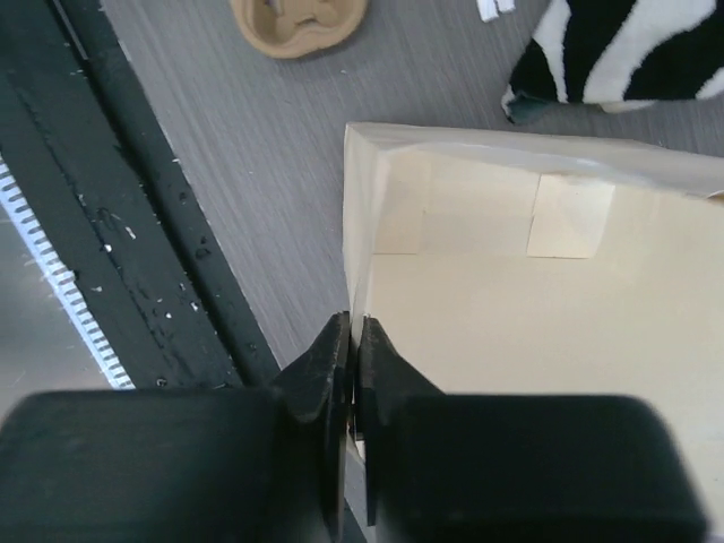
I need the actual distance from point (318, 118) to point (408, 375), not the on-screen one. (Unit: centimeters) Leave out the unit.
35.8
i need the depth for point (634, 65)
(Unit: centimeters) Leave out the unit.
34.5
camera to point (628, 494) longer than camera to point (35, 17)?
no
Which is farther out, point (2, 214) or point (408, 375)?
point (2, 214)
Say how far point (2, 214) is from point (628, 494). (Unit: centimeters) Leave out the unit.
53.0
